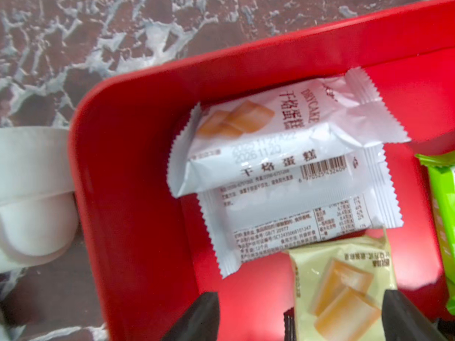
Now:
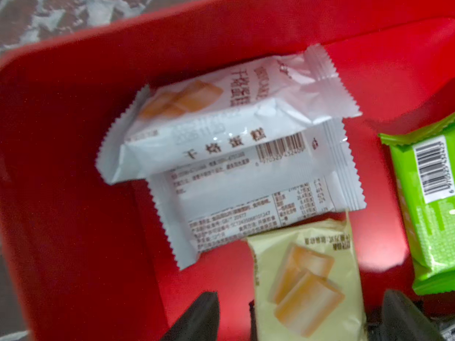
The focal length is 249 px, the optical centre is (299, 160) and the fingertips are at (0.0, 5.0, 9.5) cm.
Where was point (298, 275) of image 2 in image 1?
[337, 290]
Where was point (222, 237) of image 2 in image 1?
[265, 248]
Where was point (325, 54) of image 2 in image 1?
[367, 78]
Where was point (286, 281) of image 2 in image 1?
[326, 294]
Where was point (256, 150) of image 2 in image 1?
[301, 167]
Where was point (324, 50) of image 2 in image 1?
[365, 73]
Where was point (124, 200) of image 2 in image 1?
[174, 210]
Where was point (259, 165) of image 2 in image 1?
[302, 181]
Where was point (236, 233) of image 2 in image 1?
[278, 245]
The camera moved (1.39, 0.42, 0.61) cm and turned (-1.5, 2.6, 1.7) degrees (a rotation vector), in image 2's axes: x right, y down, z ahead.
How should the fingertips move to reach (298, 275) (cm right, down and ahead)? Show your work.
In image 1: (337, 290)
Lens distortion: small
With the camera's turn undone = (337, 290) rotated by (1.5, -2.6, -1.7) degrees = (329, 280)
Shift in x = 329 − 298 = 31 px
Pixels from centre = 329 − 299 = 30 px
Depth = (focal length × move right − pixels from centre × move ahead) ÷ shift = (249 × 1.39 − 30 × 0.61) ÷ 31 = (346.11 − 18.3) ÷ 31 = 327.81 ÷ 31 = 10.6 cm
Right of the camera ≈ -0.1 cm
Down from the camera ≈ 4.6 cm
Offset = (right, down, depth) − fingertips = (-0.1, 4.6, 10.6) − (0.0, 5.0, 9.5) = (-0.1, -0.4, 1.1) cm
If I closed now, would that point be between the fingertips? maybe
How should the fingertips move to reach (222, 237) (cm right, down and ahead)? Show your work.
In image 1: (265, 248)
Lens distortion: small
With the camera's turn undone = (265, 248) rotated by (1.5, -2.6, -1.7) degrees = (256, 242)
Shift in x = 256 − 222 = 34 px
Pixels from centre = 256 − 299 = -43 px
Depth = (focal length × move right − pixels from centre × move ahead) ÷ shift = (249 × 1.39 − (-43) × 0.61) ÷ 34 = (346.11 − (-26.23)) ÷ 34 = 372.34 ÷ 34 = 11.0 cm
Right of the camera ≈ -3.4 cm
Down from the camera ≈ 3.2 cm
Offset = (right, down, depth) − fingertips = (-3.4, 3.2, 11.0) − (0.0, 5.0, 9.5) = (-3.4, -1.8, 1.5) cm
If I closed now, would that point be between the fingertips? no
